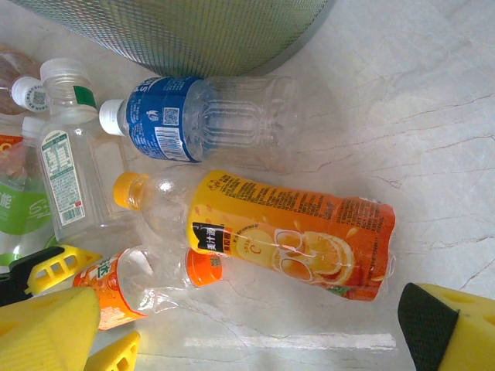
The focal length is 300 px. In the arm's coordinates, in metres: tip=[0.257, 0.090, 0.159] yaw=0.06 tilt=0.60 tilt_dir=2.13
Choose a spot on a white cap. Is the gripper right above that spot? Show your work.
White cap: at (28, 93)
Going straight down, the gripper lands at: (295, 255)
Offset right in the image ≈ -0.248 m
Offset up in the image ≈ 0.135 m
Image right, in the arm's axes = (cos(yaw), sin(yaw)) = (cos(0.06), sin(0.06)) = (0.998, 0.060)
Image up, in the arm's axes = (-sin(yaw), cos(yaw)) = (-0.060, 0.998)
Move = offset right * image right + offset up * image up = -0.248 * (0.998, 0.060) + 0.135 * (-0.060, 0.998) = (-0.256, 0.120) m
Goal = tip + move = (0.257, 0.090) + (-0.256, 0.120) = (0.001, 0.210) m
Distance to move = sqrt((-0.256)^2 + 0.120^2) = 0.283 m
Lined up (within 0.02 m)? 0.283 >= 0.02, so no
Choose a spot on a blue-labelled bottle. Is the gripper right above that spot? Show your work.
Blue-labelled bottle: at (240, 121)
Going straight down, the gripper lands at: (295, 255)
Offset right in the image ≈ -0.037 m
Offset up in the image ≈ 0.084 m
Image right, in the arm's axes = (cos(yaw), sin(yaw)) = (cos(0.06), sin(0.06)) = (0.998, 0.060)
Image up, in the arm's axes = (-sin(yaw), cos(yaw)) = (-0.060, 0.998)
Move = offset right * image right + offset up * image up = -0.037 * (0.998, 0.060) + 0.084 * (-0.060, 0.998) = (-0.042, 0.082) m
Goal = tip + move = (0.257, 0.090) + (-0.042, 0.082) = (0.215, 0.172) m
Distance to move = sqrt((-0.042)^2 + 0.082^2) = 0.092 m
Lined up (within 0.02 m)? 0.092 >= 0.02, so no
